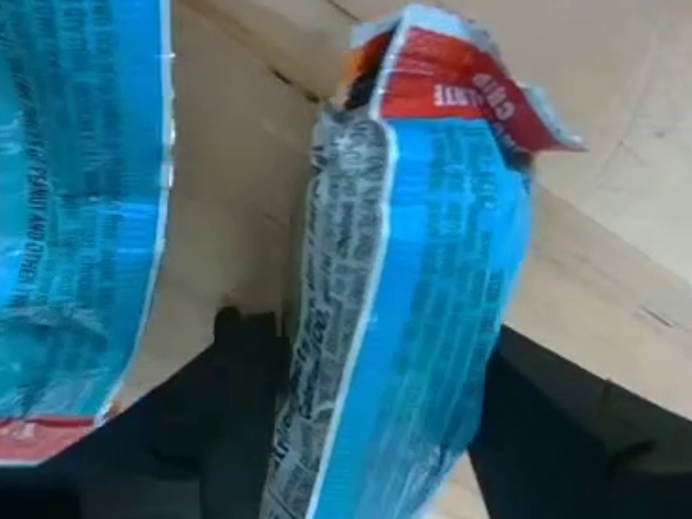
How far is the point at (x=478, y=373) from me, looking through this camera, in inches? 3.2 inches.
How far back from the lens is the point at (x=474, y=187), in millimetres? 69 millimetres.
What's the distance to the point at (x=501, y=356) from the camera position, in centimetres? 8.7 centimetres.
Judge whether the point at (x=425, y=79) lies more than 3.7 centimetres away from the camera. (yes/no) Yes.
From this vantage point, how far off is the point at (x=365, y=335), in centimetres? 7.4 centimetres.
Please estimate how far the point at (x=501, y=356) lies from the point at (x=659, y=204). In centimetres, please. 4.1 centimetres.
